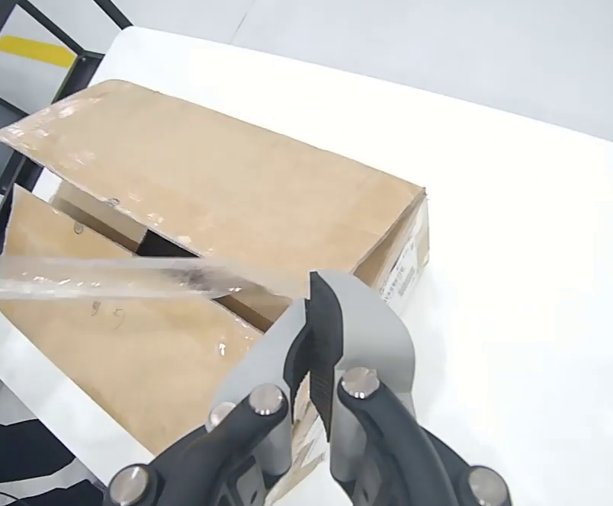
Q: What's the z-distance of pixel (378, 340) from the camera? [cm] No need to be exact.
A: 9 centimeters
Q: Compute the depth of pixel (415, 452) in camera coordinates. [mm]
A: 68 millimeters
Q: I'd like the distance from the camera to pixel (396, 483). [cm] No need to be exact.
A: 6 centimeters
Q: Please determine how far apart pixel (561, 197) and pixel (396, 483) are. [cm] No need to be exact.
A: 37 centimeters
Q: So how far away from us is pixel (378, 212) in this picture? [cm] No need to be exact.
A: 23 centimeters
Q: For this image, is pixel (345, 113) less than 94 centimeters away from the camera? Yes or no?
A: Yes
